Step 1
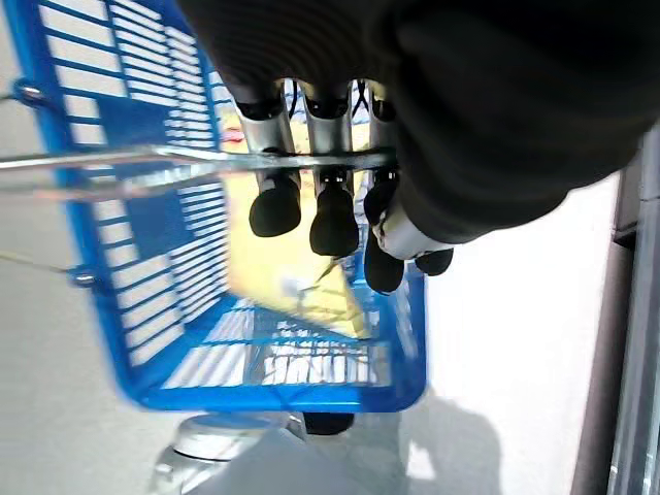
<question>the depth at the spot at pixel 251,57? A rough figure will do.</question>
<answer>It's roughly 71 mm from the lens.</answer>
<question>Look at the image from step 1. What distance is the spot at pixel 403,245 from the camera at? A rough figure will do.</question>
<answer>Approximately 105 mm.</answer>
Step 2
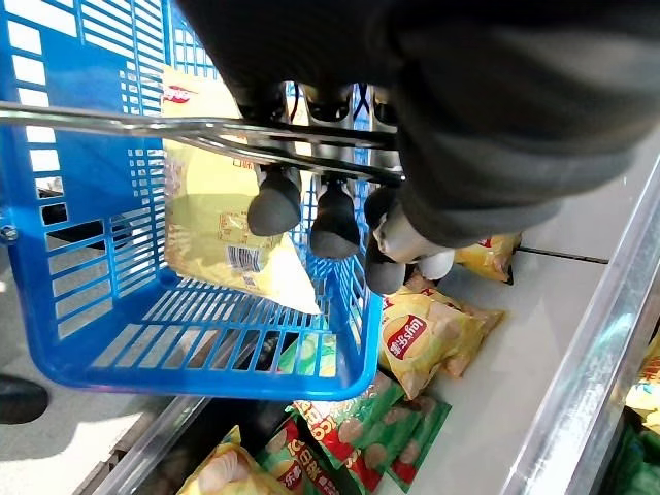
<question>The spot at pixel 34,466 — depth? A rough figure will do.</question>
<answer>553 mm, roughly.</answer>
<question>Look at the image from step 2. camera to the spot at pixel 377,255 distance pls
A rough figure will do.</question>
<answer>Estimated at 127 mm.</answer>
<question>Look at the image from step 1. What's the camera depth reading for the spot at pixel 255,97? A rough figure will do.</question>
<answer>Its depth is about 99 mm.</answer>
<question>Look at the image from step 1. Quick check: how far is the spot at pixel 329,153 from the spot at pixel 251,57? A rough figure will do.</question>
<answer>approx 57 mm</answer>
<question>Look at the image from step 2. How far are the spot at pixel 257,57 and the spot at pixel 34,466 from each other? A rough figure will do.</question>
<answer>809 mm or so.</answer>
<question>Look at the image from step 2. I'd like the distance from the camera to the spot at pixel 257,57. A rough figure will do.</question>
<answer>Estimated at 71 mm.</answer>
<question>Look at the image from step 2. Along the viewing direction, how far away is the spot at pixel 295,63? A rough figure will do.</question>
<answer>The depth is 71 mm.</answer>
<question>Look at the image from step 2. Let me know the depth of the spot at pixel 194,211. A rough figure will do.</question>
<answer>Approximately 258 mm.</answer>
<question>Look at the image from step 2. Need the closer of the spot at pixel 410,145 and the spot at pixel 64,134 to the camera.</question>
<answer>Looks like the spot at pixel 410,145.</answer>
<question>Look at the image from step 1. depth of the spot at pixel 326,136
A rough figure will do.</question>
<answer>I'd say 120 mm.</answer>
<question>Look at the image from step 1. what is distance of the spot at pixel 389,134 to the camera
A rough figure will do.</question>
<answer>Around 119 mm.</answer>
